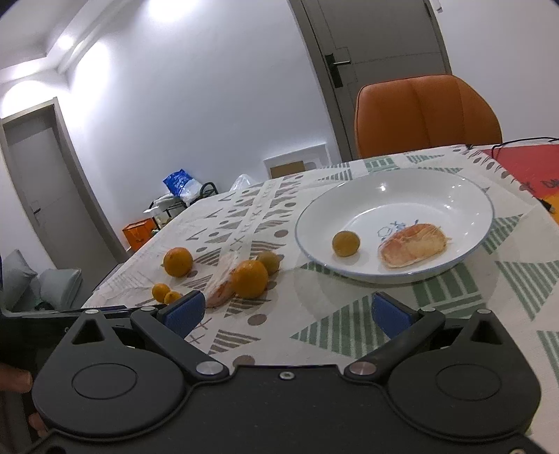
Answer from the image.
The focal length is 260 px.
Planning a pinch grasp on the small yellow fruit at (346, 243): how wide is it?
=> 2.8 cm
To pick up the orange at (249, 278), how wide is it across?
=> 3.7 cm
Estimate the camera's range to the small yellow fruit at (346, 243).
=> 25.5 cm
Estimate the true distance between the orange at (249, 278) and the white plate at (375, 205).
=> 18.5 cm
Estimate depth: the orange at (249, 278).
=> 24.9 cm
